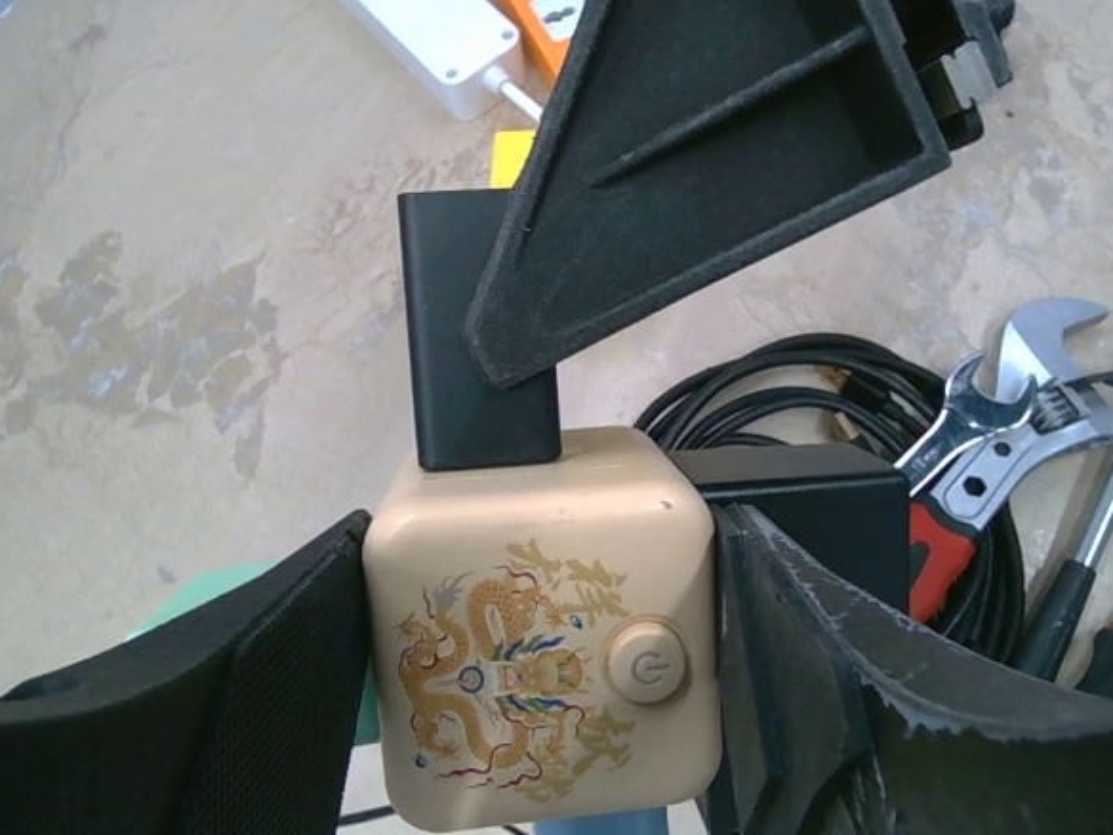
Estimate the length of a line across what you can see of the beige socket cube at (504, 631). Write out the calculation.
Actual size ≈ 5.3 cm
Endpoints: (373, 643), (713, 612)
Size in pixels = √((713 - 373)² + (643 - 612)²) = 341 px
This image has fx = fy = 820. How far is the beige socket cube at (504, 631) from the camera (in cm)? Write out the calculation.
Distance = focal length · actual size / size in pixels = 820 · 5.3 / 341 = 12.7 cm
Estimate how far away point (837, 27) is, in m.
0.127
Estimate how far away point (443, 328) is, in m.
0.141
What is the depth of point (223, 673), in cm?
8.2
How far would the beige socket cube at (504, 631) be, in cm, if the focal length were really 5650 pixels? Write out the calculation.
Distance = focal length · actual size / size in pixels = 5650 · 5.3 / 341 = 87.8 cm
